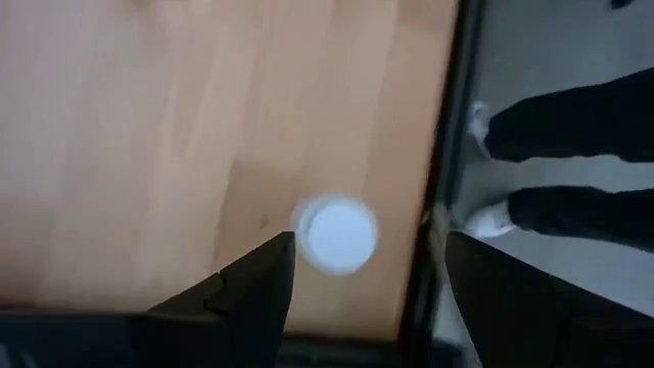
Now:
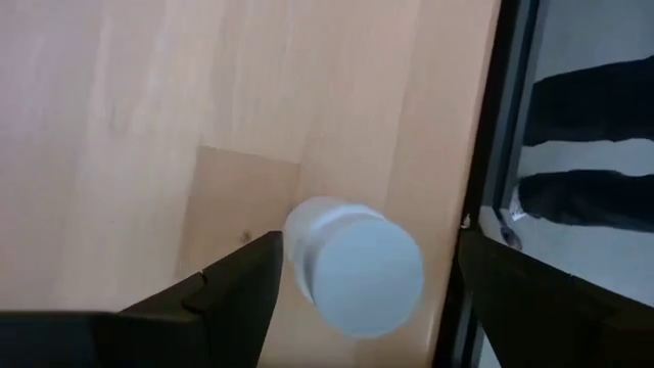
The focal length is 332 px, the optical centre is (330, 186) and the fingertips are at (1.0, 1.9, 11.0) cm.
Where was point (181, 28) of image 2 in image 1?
[223, 80]
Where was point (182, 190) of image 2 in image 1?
[220, 190]
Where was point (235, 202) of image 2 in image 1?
[257, 197]
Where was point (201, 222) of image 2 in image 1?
[233, 212]
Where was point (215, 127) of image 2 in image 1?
[244, 146]
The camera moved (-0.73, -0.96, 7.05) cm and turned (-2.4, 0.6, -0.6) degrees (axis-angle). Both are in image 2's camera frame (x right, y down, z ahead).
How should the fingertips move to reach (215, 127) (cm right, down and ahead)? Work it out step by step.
Same point in image 1: (244, 146)
Lens distortion: small
With the camera's turn undone = (244, 146) rotated by (2.4, -0.6, 0.6) degrees = (240, 131)
Parallax in x = 240 - 215 = 25 px
Pixels from centre = 240 - 330 = -90 px
Depth = (focal length * move right - pixels from centre * move ahead) / parallax = (332 * (-0.73) - (-90) * 7.05) / 25 = (-242.36 - (-634.5)) / 25 = 392.14 / 25 = 15.7 cm
Right of the camera = (x - centre x) * depth / focal length = (215 - 330) * 15.7 / 332 = -5.4 cm
Down from the camera = (y - centre y) * depth / focal length = (127 - 186) * 15.7 / 332 = -2.8 cm
From the fingertips = (right, down, depth) - fingertips = (-5.4, -2.8, 15.7) - (1.0, 1.9, 11.0) = (-6.4, -4.7, 4.7) cm
Would the fingertips close on that exact spot? no
